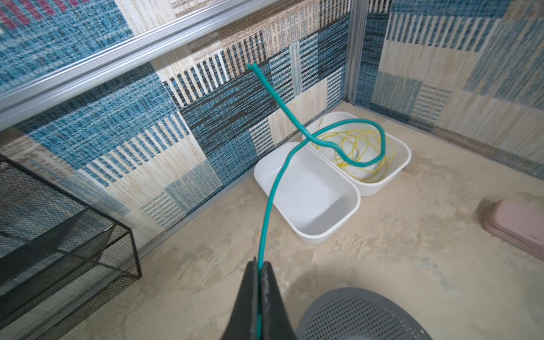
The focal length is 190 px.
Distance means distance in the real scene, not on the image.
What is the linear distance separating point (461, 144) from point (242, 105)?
61.5cm

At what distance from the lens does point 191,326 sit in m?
0.38

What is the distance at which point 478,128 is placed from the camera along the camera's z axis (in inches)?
19.09

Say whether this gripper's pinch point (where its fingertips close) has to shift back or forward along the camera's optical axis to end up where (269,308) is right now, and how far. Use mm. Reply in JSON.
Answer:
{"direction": "back", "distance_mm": 28}

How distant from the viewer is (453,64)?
45.9cm

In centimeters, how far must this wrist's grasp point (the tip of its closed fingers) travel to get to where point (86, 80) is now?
34.2

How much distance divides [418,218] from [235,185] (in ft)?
1.50

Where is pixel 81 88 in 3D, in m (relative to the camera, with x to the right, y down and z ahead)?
(-0.252, -0.100, 0.268)

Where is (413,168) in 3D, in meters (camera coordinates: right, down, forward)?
(0.383, 0.010, 0.477)

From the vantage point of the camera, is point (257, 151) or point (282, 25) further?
point (257, 151)

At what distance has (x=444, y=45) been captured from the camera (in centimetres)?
45.4

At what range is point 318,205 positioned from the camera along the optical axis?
471 millimetres

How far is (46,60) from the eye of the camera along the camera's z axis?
269 millimetres

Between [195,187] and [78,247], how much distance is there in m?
0.26

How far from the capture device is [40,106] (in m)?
0.26

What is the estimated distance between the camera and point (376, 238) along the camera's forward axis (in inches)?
15.71

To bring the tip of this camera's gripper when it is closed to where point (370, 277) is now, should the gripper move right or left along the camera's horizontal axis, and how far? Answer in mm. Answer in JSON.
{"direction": "right", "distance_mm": 208}

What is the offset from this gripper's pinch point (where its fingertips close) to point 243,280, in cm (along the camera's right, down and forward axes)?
(-0.7, -0.5, -1.3)

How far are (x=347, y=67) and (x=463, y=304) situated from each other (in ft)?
2.09

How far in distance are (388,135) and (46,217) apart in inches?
29.83

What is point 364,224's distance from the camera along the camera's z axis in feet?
1.38

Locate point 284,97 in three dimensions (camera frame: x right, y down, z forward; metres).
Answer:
(0.068, -0.190, 0.574)

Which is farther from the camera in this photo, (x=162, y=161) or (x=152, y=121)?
(x=162, y=161)

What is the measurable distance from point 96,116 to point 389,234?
23.77 inches

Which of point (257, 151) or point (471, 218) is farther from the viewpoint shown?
point (257, 151)
